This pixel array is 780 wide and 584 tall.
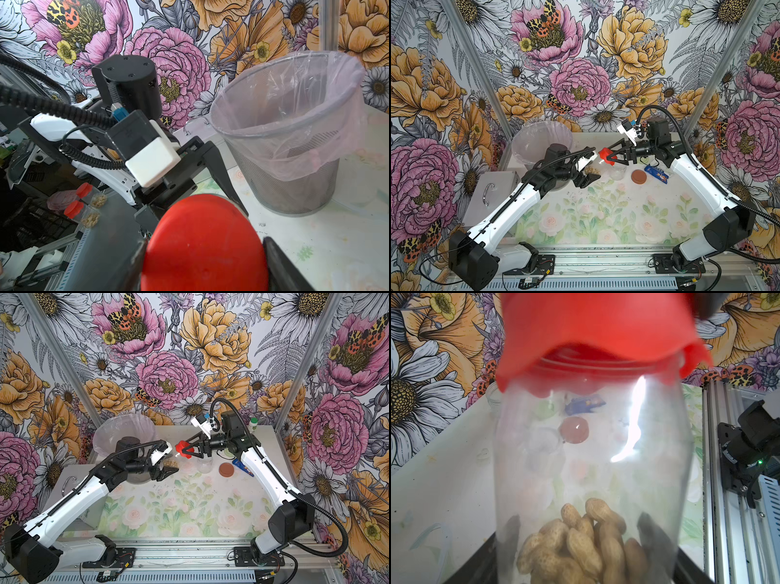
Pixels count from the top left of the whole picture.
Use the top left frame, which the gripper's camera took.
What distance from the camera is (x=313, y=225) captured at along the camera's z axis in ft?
1.179

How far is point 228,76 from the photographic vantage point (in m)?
0.635

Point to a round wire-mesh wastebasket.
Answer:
[291, 196]

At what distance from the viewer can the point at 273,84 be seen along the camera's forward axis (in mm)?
405

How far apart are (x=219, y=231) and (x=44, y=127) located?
447mm

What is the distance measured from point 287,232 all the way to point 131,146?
16.64 inches

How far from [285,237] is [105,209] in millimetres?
777

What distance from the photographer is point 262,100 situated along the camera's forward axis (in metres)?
0.425

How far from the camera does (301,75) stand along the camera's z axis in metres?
0.363

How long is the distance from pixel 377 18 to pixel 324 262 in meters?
0.583

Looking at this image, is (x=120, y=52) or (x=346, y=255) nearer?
(x=346, y=255)

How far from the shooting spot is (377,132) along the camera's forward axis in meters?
0.434

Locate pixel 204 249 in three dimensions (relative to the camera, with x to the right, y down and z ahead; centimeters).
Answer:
(0.5, 4.5, 7.4)

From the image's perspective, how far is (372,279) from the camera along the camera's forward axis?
26.2 centimetres

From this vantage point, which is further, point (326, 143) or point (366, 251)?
point (366, 251)

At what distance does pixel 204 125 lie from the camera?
0.598 meters

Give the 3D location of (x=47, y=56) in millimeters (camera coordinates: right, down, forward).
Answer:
(-490, -277, 592)

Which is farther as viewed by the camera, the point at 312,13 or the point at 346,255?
the point at 312,13
